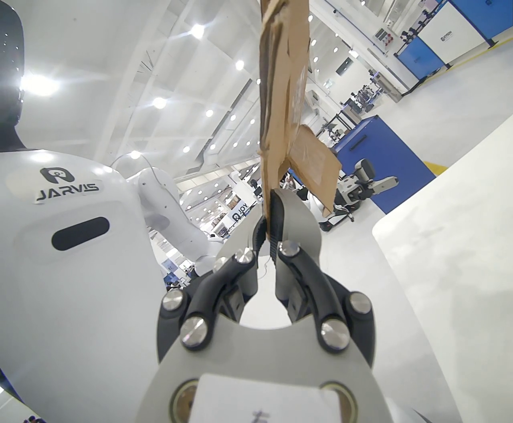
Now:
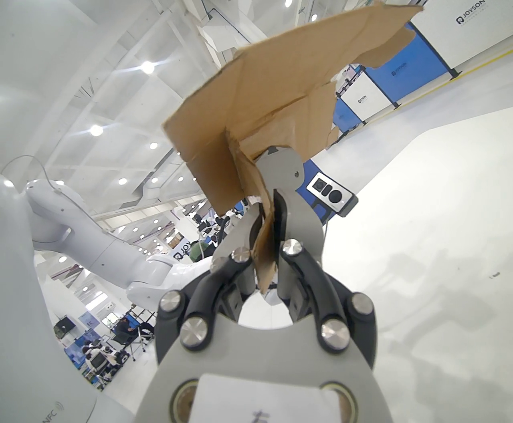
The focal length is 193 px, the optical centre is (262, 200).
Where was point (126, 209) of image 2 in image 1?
[192, 174]
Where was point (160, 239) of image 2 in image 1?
[220, 200]
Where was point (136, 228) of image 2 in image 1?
[201, 191]
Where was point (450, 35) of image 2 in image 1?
out of view
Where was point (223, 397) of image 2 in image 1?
on the gripper
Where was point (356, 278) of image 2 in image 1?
[447, 268]
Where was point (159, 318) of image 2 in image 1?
on the gripper
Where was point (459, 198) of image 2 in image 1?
out of view
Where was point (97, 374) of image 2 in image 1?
hidden
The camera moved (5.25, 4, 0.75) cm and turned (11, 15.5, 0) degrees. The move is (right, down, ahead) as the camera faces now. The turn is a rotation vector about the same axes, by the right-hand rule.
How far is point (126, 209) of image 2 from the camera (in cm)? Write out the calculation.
Match in image 1: (192, 174)
Lens distortion: too large to triangulate
Estimated depth ≈ 514.3 cm
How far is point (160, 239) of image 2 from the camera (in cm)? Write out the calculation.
Match in image 1: (220, 200)
Lens distortion: small
Corrected for the turn = (220, 200) rotated by (-11, -15.5, 0) degrees = (159, 240)
Shift in x = 159 - 160 = -1 px, too small to triangulate
Estimated depth ≈ 528.9 cm
